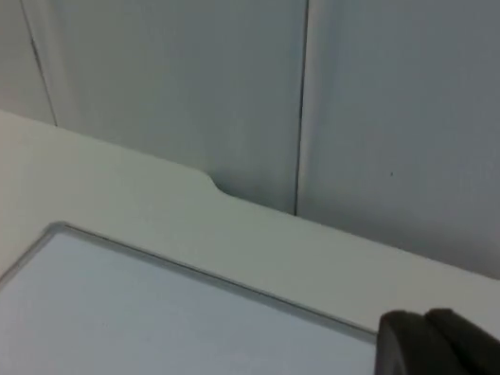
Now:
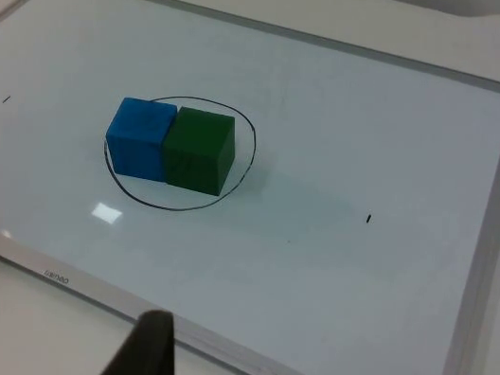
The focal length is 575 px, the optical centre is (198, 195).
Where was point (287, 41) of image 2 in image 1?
[310, 320]
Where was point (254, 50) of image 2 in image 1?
[273, 334]
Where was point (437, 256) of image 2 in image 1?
out of view
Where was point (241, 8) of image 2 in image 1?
[256, 267]
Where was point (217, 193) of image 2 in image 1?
out of view
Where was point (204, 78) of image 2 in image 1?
out of view
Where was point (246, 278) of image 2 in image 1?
out of view
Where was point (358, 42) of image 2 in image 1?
hidden
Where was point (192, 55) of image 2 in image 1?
[205, 342]
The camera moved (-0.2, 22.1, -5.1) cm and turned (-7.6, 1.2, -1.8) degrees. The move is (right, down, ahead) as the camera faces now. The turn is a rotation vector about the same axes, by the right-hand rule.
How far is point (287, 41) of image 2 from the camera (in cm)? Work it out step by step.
Same point in image 1: (310, 320)
Lens distortion: small
With the camera's turn undone = (310, 320) rotated by (7.6, -1.2, 1.8) degrees = (293, 245)
Shift in y = 245 - 41 = 204 px
Pixels from centre = 245 - 195 = 50 px
Depth = (focal length × move down - pixels from centre × move ahead) / shift = (575 × 22.1 - 50 × (-5.1)) / 204 = (12707.5 - (-255)) / 204 = 12962.5 / 204 = 63.5 cm
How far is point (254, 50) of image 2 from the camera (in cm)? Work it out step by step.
Same point in image 1: (273, 334)
Lens distortion: small
With the camera's turn undone = (273, 334) rotated by (7.6, -1.2, 1.8) degrees = (256, 257)
Shift in y = 257 - 50 = 207 px
Pixels from centre = 257 - 195 = 62 px
Depth = (focal length × move down - pixels from centre × move ahead) / shift = (575 × 22.1 - 62 × (-5.1)) / 207 = (12707.5 - (-316.2)) / 207 = 13023.7 / 207 = 62.9 cm
